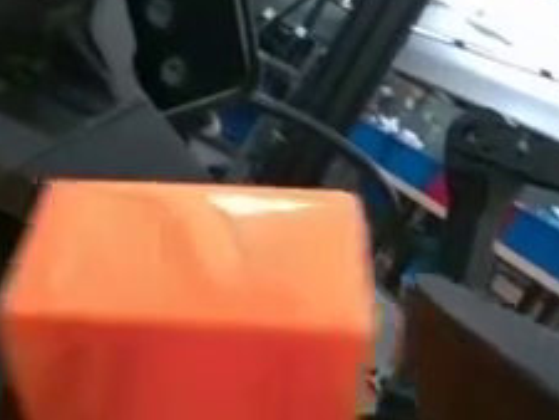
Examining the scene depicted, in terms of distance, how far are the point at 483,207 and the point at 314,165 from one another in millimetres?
243

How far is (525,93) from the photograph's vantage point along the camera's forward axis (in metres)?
5.30

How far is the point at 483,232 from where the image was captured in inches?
29.00

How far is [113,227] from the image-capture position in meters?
0.08

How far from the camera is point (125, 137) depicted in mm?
147

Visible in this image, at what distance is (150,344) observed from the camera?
0.07 meters

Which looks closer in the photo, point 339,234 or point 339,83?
point 339,234

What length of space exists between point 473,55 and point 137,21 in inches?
209.68

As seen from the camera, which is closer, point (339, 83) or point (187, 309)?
point (187, 309)

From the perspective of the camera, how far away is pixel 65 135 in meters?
0.14

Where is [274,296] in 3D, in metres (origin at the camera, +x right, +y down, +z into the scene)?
(-0.001, 0.008, 0.075)

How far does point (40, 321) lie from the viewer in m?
0.07

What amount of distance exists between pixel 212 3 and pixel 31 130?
0.291 ft

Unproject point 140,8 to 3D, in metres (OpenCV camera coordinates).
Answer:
(-0.037, -0.053, 0.208)

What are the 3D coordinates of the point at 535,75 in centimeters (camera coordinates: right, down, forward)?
(157.2, -84.8, 526.7)

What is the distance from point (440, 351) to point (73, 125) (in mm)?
81

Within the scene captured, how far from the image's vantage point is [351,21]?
0.54 metres

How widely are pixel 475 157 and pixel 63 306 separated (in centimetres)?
68.7

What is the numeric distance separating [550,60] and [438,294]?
541.1cm

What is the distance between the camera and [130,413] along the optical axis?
3.03 inches
